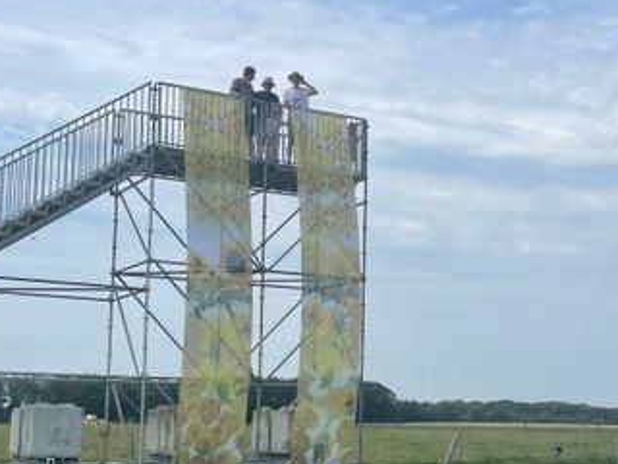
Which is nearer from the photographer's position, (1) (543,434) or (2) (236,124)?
(2) (236,124)

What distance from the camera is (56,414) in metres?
30.4

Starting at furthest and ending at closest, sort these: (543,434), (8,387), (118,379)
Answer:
(543,434)
(8,387)
(118,379)

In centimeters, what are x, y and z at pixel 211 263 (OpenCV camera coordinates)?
(-219, 74, 2861)

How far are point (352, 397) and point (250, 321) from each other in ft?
11.8

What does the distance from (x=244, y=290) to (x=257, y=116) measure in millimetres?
4505

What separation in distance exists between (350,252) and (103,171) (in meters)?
6.58

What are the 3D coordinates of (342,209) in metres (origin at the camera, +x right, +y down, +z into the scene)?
(0.85, -0.55, 31.01)

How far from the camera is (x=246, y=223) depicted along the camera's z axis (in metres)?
29.2

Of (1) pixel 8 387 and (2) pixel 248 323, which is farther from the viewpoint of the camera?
(1) pixel 8 387

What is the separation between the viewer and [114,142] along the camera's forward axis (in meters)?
28.3

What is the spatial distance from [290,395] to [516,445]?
12682mm

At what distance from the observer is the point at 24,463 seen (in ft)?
107

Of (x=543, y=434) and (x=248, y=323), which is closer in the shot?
(x=248, y=323)

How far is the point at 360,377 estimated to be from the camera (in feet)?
101

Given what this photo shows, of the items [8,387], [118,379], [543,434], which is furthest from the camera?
[543,434]

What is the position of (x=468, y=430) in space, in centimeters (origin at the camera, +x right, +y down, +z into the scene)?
(973, 1216, 7492)

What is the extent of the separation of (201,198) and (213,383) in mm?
4206

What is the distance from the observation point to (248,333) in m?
28.8

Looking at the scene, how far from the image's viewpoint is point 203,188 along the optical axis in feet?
94.0

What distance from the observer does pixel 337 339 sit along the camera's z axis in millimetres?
30607

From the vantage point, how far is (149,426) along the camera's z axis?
111ft

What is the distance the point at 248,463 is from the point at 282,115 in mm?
8791
